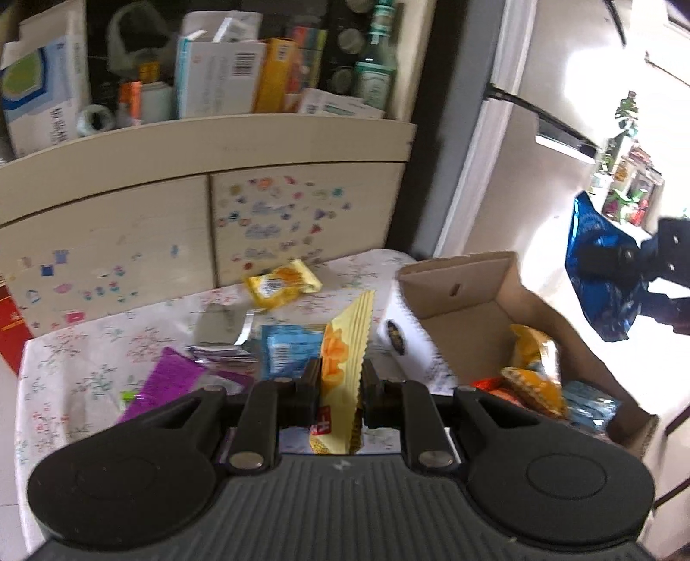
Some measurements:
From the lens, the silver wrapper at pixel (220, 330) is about 11.5 inches away.
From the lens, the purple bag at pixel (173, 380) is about 8.7 inches away.
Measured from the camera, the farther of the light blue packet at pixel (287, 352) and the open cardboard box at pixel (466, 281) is the open cardboard box.
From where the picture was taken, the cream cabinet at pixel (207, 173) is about 11.3 inches away.
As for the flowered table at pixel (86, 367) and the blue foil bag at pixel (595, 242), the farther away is the flowered table.
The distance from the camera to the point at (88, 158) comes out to 8.1 inches.
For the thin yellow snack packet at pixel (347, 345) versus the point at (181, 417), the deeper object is the thin yellow snack packet at pixel (347, 345).
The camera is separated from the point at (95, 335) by 11.2 inches.
